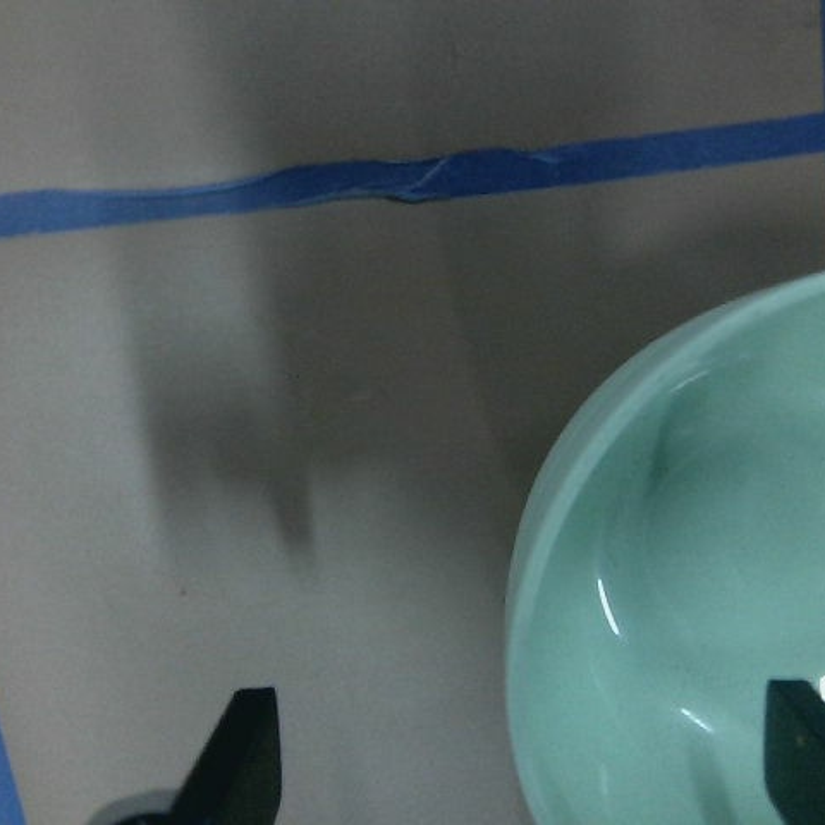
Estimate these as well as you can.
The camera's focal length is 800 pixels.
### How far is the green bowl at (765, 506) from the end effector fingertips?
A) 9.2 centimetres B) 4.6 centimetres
A) 9.2 centimetres

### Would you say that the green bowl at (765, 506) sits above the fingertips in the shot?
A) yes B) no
A) yes

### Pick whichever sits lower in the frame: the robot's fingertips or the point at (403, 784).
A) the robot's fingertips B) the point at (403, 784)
B) the point at (403, 784)

